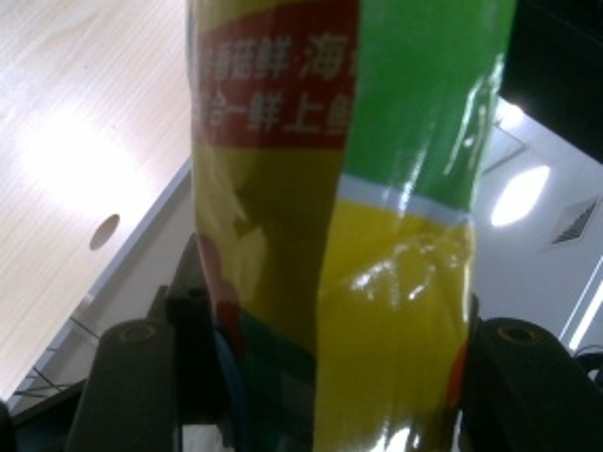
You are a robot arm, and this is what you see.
| the point at (141, 49) depth value (inches) | 13.9 |
| which nearer the point at (572, 331) vs the point at (101, 80) | point at (101, 80) |
| depth of the point at (148, 167) (inches) | 20.1 |
| depth at the point at (286, 303) (inches) | 2.4 |
| the point at (591, 394) depth estimate (inches) | 2.5 |
| distance from camera to the point at (112, 139) (inches) | 15.7 |
| est. distance the point at (112, 139) to the point at (286, 303) (inches) | 15.2 |
